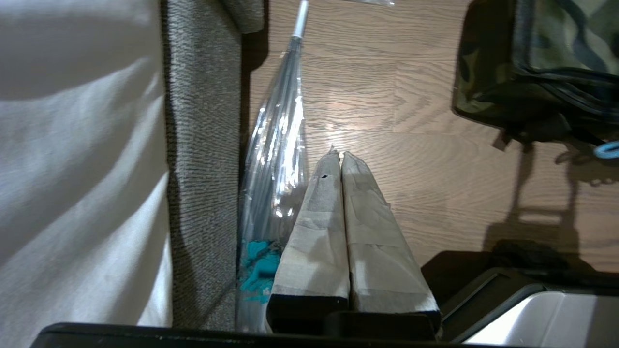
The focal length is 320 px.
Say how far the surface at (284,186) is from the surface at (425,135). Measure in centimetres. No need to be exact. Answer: 28 centimeters.
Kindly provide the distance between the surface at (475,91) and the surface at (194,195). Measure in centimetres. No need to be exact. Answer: 44 centimeters.
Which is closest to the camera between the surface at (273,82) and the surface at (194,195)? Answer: The surface at (194,195).
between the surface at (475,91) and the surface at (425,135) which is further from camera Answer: The surface at (425,135).
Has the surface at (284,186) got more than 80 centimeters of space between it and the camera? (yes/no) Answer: No.
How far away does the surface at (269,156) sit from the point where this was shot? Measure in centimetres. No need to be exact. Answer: 52 centimeters.
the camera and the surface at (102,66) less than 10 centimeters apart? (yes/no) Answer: No.
